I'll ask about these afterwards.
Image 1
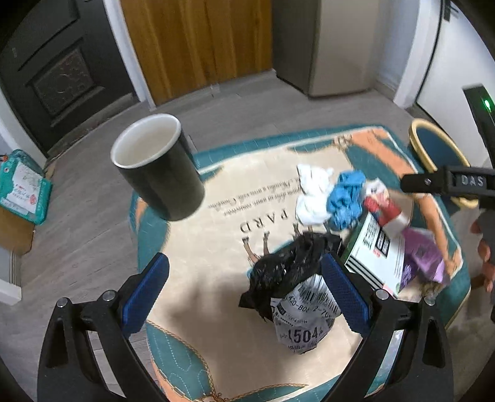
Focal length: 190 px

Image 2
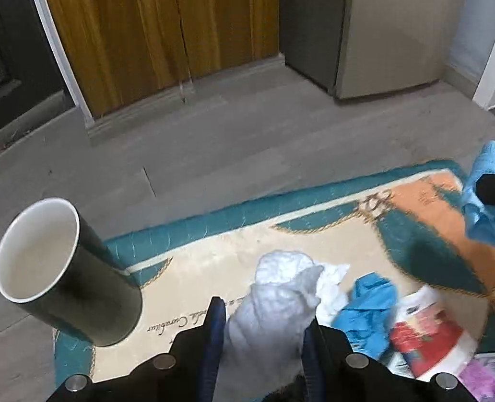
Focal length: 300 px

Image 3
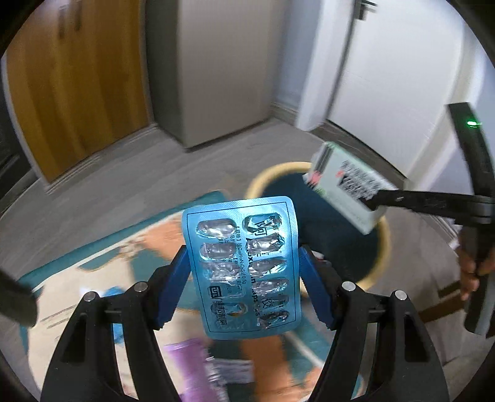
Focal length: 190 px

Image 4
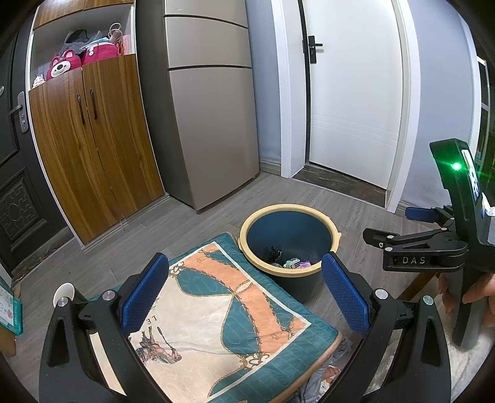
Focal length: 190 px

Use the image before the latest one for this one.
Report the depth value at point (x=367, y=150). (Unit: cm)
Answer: 101.4 centimeters
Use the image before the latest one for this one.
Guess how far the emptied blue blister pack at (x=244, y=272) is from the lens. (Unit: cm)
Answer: 10.3 centimeters
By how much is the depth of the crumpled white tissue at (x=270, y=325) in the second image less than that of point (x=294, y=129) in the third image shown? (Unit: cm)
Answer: 92.0 centimeters
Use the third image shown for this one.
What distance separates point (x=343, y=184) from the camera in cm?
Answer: 22.9 centimeters
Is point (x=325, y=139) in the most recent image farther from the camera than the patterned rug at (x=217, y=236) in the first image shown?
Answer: yes
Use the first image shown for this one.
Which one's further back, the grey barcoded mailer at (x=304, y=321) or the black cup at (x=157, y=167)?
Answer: the black cup
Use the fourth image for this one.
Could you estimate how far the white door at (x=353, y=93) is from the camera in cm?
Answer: 98.9 centimeters
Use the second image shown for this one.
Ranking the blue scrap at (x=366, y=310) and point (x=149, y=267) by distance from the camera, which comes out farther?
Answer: point (x=149, y=267)
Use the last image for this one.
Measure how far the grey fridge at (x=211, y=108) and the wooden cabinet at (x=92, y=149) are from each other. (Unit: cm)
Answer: 61.8 centimeters
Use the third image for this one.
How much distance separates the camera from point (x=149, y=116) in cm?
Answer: 75.3 centimeters
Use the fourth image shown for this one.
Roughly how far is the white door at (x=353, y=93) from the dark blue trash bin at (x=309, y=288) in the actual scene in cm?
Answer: 123.4 centimeters
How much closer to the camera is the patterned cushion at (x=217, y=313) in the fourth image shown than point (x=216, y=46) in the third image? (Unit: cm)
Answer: 16.5 centimeters
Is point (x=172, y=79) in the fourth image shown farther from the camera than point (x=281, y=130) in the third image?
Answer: no
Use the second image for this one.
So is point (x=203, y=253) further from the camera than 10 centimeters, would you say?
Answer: yes
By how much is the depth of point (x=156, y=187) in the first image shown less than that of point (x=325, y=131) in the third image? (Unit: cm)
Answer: 89.2 centimeters
